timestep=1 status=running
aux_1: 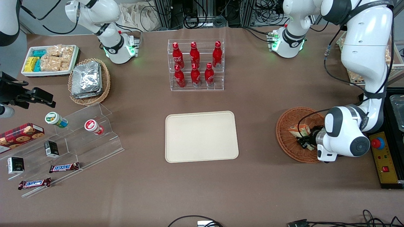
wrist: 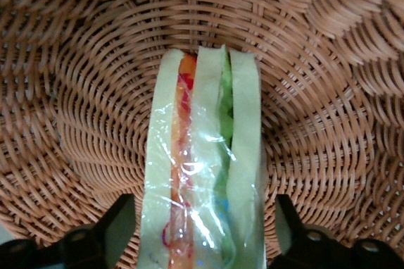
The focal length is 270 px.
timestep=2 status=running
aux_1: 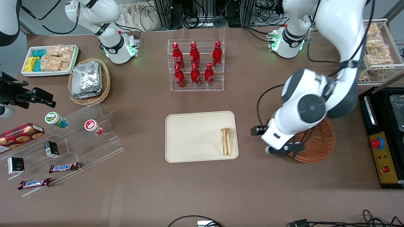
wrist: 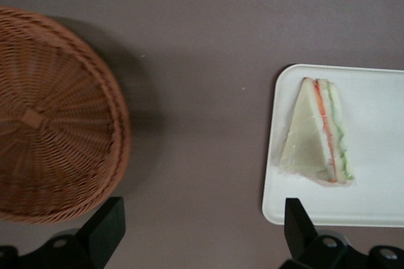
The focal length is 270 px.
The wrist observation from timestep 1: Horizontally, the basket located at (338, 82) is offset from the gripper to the right.
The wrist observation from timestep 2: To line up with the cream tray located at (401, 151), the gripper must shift right.
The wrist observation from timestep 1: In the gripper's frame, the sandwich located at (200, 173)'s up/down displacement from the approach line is 36 mm up.
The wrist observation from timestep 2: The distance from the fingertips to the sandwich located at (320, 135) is 220 mm.
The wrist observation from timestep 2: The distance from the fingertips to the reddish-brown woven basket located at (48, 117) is 326 mm.
